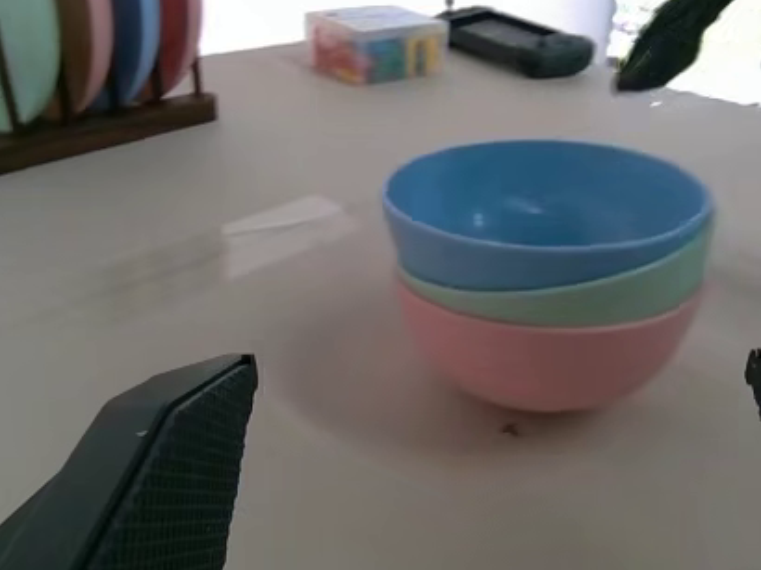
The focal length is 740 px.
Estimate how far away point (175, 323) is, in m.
0.347
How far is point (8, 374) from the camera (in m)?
0.305
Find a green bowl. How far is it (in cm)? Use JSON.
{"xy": [646, 292], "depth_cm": 25.2}
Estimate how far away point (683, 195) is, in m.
0.289
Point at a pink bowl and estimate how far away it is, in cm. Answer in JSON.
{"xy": [518, 366], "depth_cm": 26.5}
